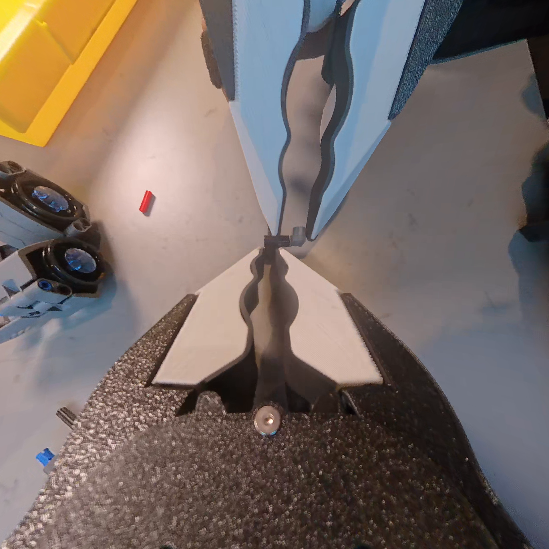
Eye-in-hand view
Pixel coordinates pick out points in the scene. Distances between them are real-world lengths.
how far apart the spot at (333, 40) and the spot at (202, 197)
11.2 cm

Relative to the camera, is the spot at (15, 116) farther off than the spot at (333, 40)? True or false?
true

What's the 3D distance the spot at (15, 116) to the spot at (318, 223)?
19.7 cm

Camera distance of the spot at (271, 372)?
13.9 cm

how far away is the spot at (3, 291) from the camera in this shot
10.8 cm

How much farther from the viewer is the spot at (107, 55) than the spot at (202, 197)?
3.1 cm

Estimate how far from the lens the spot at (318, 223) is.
12.5 cm

